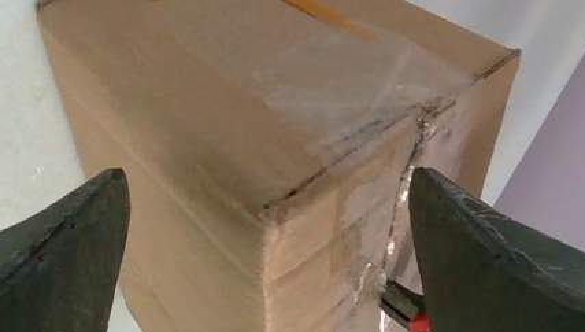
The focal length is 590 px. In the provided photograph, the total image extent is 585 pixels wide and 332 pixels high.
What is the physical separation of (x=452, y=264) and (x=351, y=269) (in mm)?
48

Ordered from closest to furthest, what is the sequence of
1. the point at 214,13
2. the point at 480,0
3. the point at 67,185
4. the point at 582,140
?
1. the point at 214,13
2. the point at 67,185
3. the point at 480,0
4. the point at 582,140

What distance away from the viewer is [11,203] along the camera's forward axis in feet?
0.71

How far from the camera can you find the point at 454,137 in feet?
0.56

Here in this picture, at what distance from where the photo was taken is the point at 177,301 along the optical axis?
0.644 feet

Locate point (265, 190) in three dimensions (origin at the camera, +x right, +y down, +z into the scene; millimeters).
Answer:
(-6, 5, 131)

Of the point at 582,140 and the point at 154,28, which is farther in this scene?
the point at 582,140

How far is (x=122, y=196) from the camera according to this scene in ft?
0.47

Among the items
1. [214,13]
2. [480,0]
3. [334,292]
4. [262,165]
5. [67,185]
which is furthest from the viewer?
[480,0]

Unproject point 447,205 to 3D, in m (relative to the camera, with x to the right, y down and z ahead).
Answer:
(0.031, 0.008, 0.121)

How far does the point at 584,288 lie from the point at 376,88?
0.289ft

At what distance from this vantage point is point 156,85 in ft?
0.51

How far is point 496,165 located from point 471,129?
1.670ft

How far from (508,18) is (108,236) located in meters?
0.42

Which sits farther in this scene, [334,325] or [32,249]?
[334,325]

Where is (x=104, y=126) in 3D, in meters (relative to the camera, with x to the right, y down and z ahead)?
(-0.058, -0.012, 0.179)

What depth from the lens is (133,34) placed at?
0.569ft

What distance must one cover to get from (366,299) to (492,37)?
13.70 inches

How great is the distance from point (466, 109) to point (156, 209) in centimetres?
9.3

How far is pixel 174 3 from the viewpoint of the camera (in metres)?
0.19

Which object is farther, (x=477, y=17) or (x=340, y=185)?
(x=477, y=17)

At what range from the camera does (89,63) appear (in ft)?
0.55

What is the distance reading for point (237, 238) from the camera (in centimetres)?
13.9
